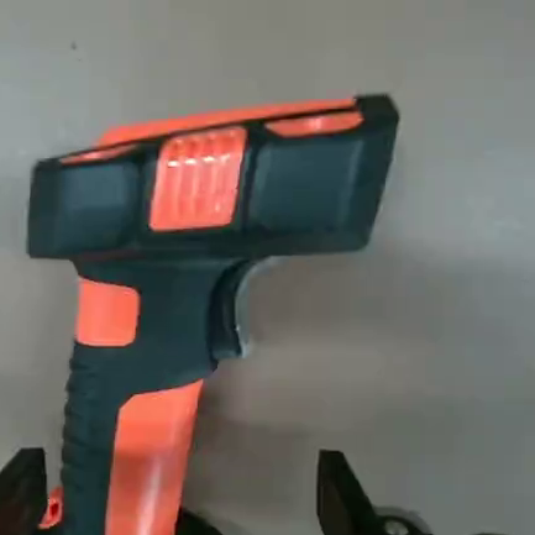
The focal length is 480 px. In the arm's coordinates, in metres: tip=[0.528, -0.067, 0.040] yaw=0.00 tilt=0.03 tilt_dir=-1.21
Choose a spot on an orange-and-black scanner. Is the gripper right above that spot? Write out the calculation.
Orange-and-black scanner: at (164, 213)
Spot straight below the gripper: (185, 453)
Error right in the picture ≈ -0.002 m
Error up in the picture ≈ 0.078 m
Picture right, in the arm's axes = (cos(yaw), sin(yaw)) = (cos(0.00), sin(0.00)) = (1.000, 0.000)
Picture up, in the arm's axes = (-sin(yaw), cos(yaw)) = (0.000, 1.000)
Move = error right × picture right + error up × picture up = -0.002 × (1.000, 0.000) + 0.078 × (0.000, 1.000) = (-0.002, 0.078) m
New position = tip + move = (0.528, -0.067) + (-0.002, 0.078) = (0.526, 0.011) m
Distance to move = √((-0.002)² + 0.078²) = 0.078 m
Lined up (within 0.02 m)? 0.078 ≥ 0.02, so no
